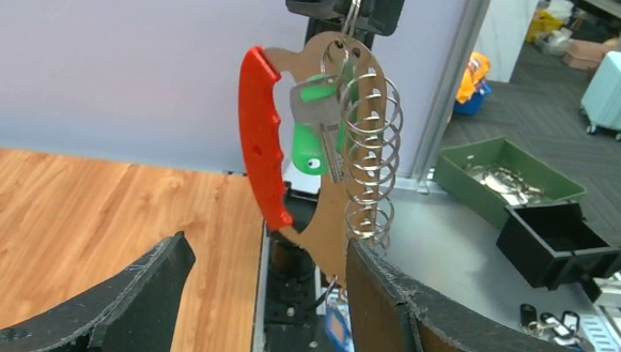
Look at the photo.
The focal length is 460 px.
What's the depth of point <197, 247> in this frame?
It's 69.7 centimeters away.
How far does point <587, 242> lie from the point of view of this shot?
80.3 centimeters from the camera.
Depth check: is the green key at <308, 140> in front of the blue key at <337, 327> from the camera's point of view? Reply YES or NO.
YES
Does the camera see point <620, 326> at a greater distance than point <39, 327>? Reply YES or NO.
YES
Which is closest to the camera between point <29, 140> and point <408, 273>?
Point <408, 273> is nearer.
how far away is the blue key at <337, 327> from the green key at <308, 140>
Around 46.4 centimeters.
How far is point <197, 247> to point <39, 327>?
I'd say 64.3 centimeters.
Give the 3D distance separating point <587, 242> and point <408, 273>.
That's roughly 32.1 centimeters.
